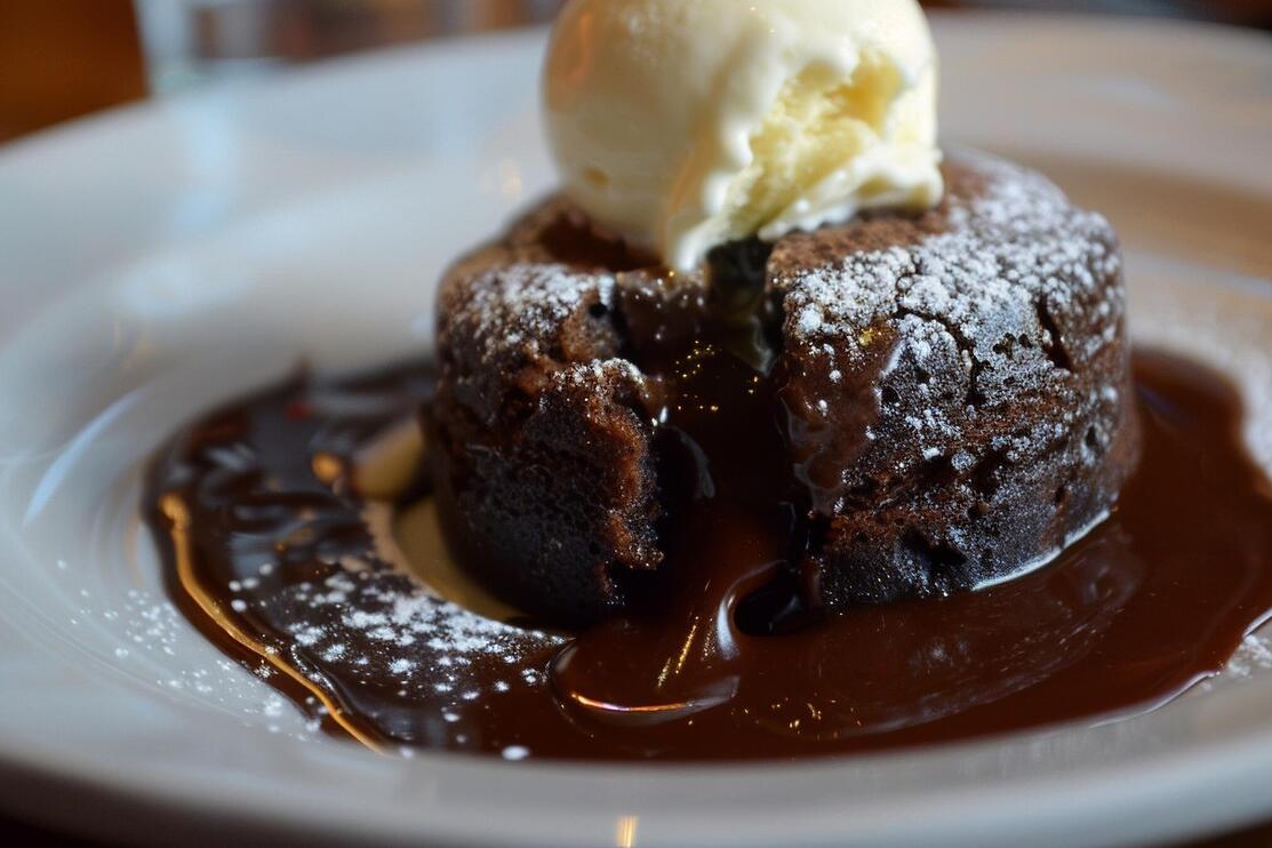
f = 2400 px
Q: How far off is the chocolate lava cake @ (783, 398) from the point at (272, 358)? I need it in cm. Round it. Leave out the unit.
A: 9
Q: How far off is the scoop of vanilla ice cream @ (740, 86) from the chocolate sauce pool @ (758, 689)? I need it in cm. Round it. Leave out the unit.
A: 7
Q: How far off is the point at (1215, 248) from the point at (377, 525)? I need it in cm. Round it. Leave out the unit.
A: 13
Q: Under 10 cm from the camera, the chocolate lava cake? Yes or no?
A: No.
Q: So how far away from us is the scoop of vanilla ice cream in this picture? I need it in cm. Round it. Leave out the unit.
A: 27
